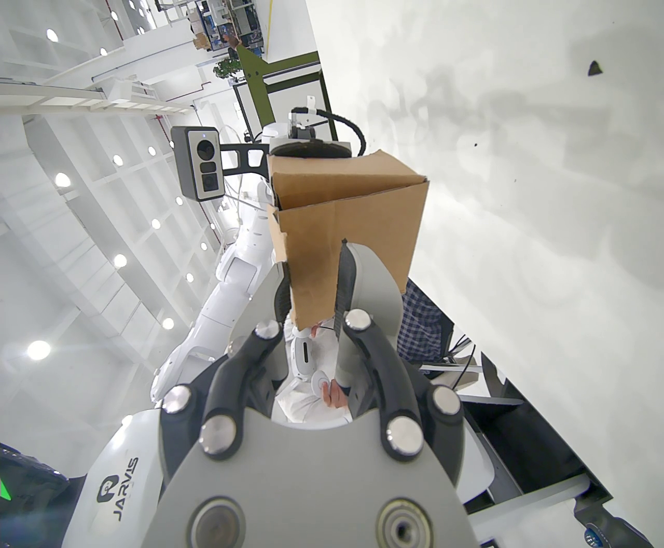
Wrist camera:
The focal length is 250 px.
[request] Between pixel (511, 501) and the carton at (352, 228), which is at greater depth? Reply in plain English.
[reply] Between pixel (511, 501) and the carton at (352, 228), the one lying at greater depth is pixel (511, 501).
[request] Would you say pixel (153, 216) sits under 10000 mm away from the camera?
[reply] Yes
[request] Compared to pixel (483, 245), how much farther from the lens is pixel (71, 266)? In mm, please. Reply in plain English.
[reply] Subtracting the depth of pixel (483, 245) from that of pixel (71, 266) gives 3123 mm.
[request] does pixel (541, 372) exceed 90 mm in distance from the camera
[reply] Yes
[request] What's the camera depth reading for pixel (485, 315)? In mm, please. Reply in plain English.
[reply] The distance between the lens and pixel (485, 315) is 285 mm.
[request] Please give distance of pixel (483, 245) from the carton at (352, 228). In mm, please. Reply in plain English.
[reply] Measured in 3D, the distance from pixel (483, 245) to the carton at (352, 228) is 186 mm.
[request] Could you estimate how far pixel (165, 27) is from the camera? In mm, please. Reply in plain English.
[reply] Pixel (165, 27) has a depth from the camera of 3696 mm.
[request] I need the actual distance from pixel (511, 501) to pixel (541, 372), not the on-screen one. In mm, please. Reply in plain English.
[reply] The vector from pixel (511, 501) to pixel (541, 372) has a length of 307 mm.
